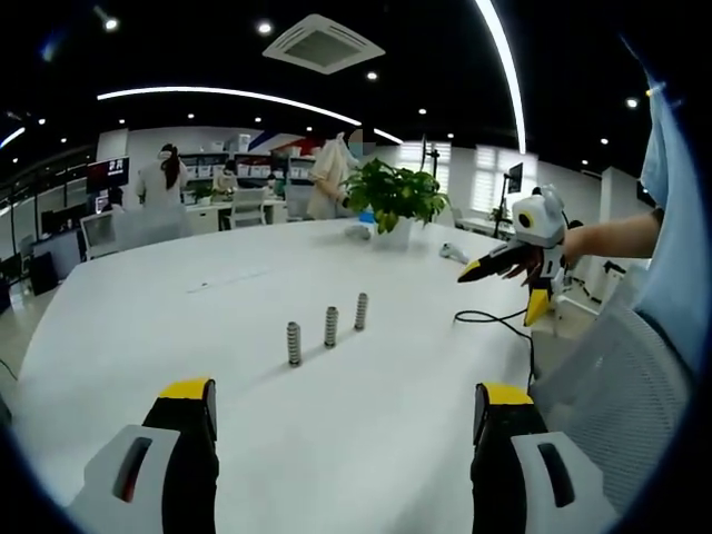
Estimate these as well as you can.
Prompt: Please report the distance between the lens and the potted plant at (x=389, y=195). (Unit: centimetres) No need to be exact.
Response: 75 centimetres

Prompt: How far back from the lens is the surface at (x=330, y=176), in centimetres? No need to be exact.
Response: 148 centimetres

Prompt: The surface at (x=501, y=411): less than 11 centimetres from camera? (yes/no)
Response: yes

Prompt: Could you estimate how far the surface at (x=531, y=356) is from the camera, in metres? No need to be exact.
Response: 0.28 metres

